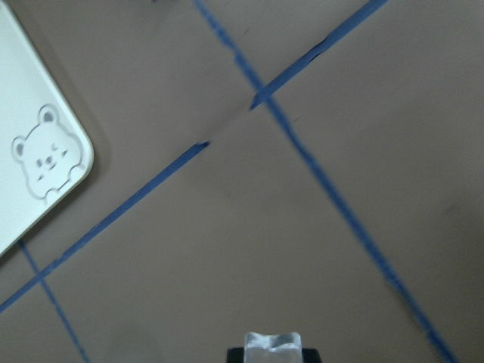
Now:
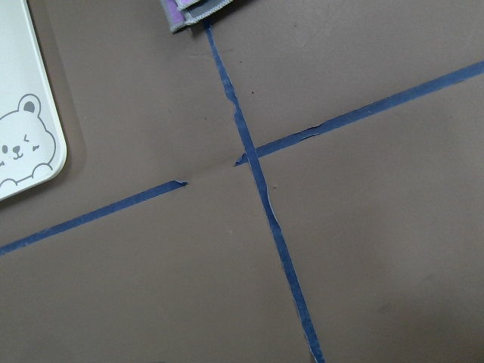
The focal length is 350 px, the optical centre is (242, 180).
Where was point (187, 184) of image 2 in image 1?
[209, 142]
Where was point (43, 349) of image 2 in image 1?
[125, 336]
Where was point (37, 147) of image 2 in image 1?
[65, 151]
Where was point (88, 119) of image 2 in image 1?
[102, 111]
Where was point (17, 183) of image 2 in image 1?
[59, 190]
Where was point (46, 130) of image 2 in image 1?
[68, 133]
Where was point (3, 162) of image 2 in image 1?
[42, 176]
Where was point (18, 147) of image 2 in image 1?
[50, 157]
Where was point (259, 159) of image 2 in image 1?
[273, 94]
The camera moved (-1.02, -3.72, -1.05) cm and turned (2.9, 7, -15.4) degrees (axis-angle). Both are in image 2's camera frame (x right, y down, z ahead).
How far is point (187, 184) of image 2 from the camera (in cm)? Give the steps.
Match in image 1: (209, 142)
Lens distortion: small
With the camera's turn undone = (209, 142) rotated by (-2.9, -7, 15.4) degrees = (175, 146)
Disparity in y = 146 − 184 = -38 px
Pixels from centre = 146 − 180 = -34 px
Depth = (focal length × move down − pixels from centre × move ahead) ÷ disparity = (350 × (-3.72) − (-34) × (-1.05)) ÷ (-38) = (-1302 − 35.7) ÷ (-38) = -1337.7 ÷ (-38) = 35.2 cm
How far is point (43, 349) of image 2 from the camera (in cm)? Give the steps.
Match in image 1: (125, 336)
Lens distortion: small
With the camera's turn undone = (125, 336) rotated by (-2.9, -7, 15.4) degrees = (28, 321)
Disparity in y = 321 − 349 = -28 px
Pixels from centre = 321 − 180 = 141 px
Depth = (focal length × move down − pixels from centre × move ahead) ÷ disparity = (350 × (-3.72) − 141 × (-1.05)) ÷ (-28) = (-1302 − (-148.05)) ÷ (-28) = -1153.95 ÷ (-28) = 41.2 cm
